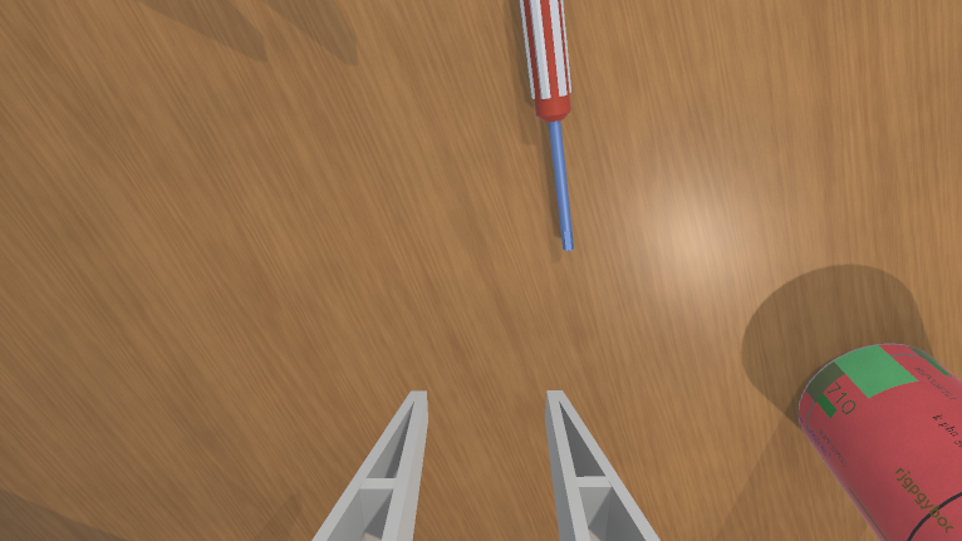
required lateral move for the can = right
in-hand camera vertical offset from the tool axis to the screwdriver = up 6.5 cm
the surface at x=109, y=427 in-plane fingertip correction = left 22.2 cm; down 13.6 cm
